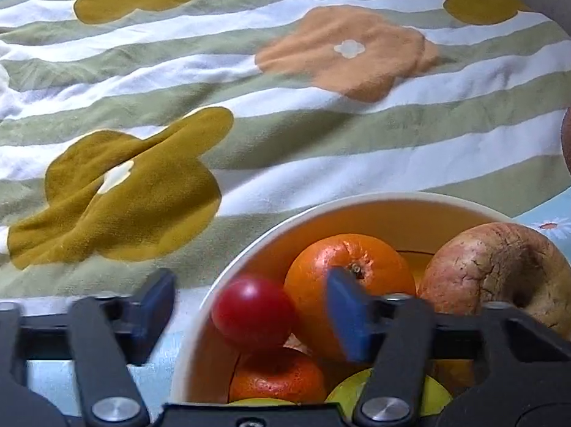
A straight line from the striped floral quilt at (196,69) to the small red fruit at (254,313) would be 22 inches long.
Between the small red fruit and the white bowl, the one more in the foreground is the small red fruit.
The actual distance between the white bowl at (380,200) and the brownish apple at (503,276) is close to 3 inches.
